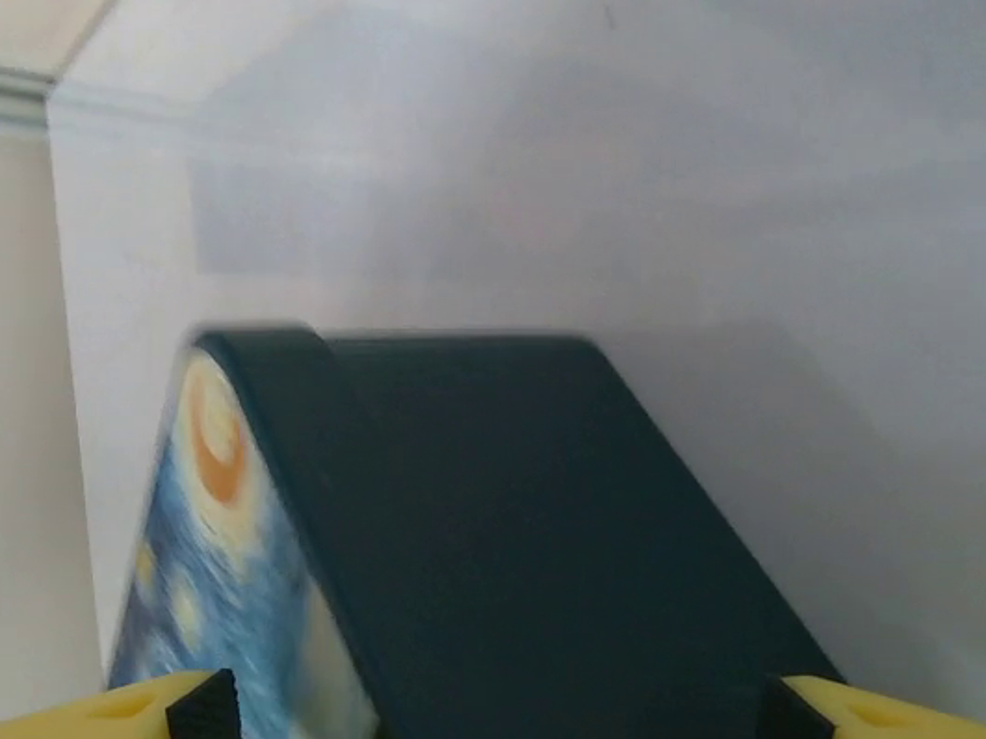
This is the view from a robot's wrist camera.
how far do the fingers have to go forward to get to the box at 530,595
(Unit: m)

0.009 m

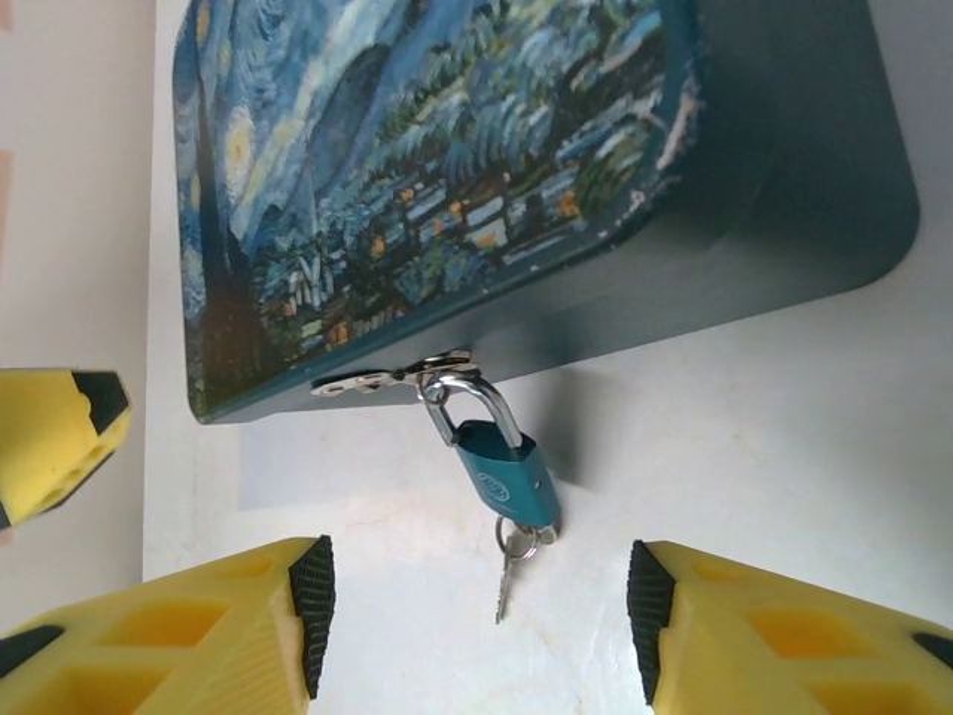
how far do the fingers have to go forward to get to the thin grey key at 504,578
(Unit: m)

0.057 m

